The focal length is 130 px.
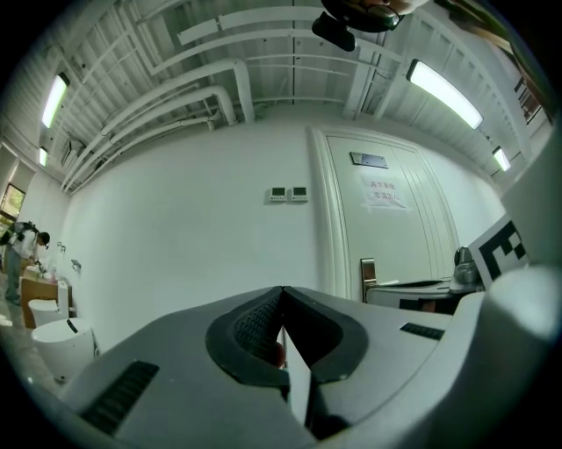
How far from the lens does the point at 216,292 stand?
22.37 inches

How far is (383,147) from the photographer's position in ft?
2.88

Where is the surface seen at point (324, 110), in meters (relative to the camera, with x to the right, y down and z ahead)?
(0.439, -1.159, 1.074)

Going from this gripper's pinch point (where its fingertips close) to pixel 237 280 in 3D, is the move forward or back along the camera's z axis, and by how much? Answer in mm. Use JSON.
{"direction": "forward", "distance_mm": 478}

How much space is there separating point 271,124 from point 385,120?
132.5cm

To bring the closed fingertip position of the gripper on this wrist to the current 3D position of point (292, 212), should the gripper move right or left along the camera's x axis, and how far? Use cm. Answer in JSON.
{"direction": "right", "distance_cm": 5.3}

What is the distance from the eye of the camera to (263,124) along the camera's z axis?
983 millimetres

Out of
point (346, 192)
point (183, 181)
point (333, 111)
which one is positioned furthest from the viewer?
point (333, 111)

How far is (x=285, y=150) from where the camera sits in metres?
0.85

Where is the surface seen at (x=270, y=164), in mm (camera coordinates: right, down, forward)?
(-73, -382, 814)

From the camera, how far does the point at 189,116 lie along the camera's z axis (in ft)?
3.05

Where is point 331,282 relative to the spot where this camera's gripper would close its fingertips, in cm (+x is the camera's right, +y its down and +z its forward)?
(22.4, 22.3, 45.3)

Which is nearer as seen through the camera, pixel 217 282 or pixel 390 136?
pixel 217 282

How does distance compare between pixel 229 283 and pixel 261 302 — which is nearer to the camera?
pixel 261 302

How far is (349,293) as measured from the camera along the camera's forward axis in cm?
55.6

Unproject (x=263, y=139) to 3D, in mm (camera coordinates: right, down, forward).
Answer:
(-132, -636, 907)

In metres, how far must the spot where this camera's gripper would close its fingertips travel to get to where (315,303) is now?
0.04

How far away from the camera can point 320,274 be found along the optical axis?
23.06 inches

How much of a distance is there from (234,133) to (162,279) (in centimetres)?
118.9

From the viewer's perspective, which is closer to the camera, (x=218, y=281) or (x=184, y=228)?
(x=218, y=281)

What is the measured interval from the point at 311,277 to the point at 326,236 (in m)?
0.21

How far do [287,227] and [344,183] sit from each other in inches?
17.96

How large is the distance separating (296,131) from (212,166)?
0.70 metres

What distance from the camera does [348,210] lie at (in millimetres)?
698

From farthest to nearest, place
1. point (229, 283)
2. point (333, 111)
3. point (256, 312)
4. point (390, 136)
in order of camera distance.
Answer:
1. point (333, 111)
2. point (390, 136)
3. point (229, 283)
4. point (256, 312)

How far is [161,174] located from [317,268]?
1378 mm

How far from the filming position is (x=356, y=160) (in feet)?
2.69
